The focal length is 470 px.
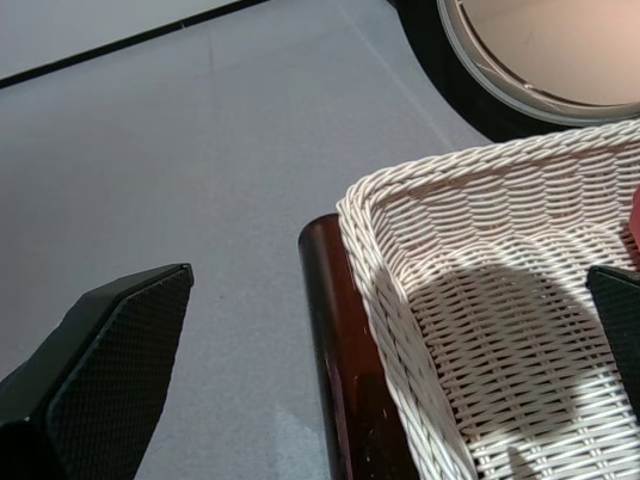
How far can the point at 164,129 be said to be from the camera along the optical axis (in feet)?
4.055

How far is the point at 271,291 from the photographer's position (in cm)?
78.2

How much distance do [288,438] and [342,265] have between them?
409 mm

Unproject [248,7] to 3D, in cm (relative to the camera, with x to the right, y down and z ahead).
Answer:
(-26.4, -86.7, 173.8)

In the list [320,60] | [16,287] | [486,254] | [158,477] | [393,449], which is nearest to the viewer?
[393,449]

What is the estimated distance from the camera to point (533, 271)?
0.936 ft

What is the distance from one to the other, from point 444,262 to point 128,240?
816mm

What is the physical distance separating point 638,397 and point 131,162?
1.211 meters

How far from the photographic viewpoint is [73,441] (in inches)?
2.63

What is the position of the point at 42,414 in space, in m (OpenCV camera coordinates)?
(-0.036, 0.023, 0.062)

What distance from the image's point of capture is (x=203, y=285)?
2.713ft

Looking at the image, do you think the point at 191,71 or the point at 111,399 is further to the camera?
the point at 191,71

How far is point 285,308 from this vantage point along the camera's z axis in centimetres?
75.2

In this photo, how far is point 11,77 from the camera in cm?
175.1

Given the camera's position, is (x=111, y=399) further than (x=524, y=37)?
No

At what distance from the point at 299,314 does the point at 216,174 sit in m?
0.444

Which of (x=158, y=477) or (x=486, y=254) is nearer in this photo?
(x=486, y=254)

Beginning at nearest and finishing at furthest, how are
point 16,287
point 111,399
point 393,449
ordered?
1. point 111,399
2. point 393,449
3. point 16,287

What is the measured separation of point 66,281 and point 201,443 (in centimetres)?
48.0

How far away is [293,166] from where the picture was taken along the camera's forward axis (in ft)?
3.268

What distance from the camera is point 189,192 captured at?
1.019m

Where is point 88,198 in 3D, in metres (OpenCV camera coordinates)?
(-0.534, -0.096, 1.099)

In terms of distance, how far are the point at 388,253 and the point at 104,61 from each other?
1.733 metres
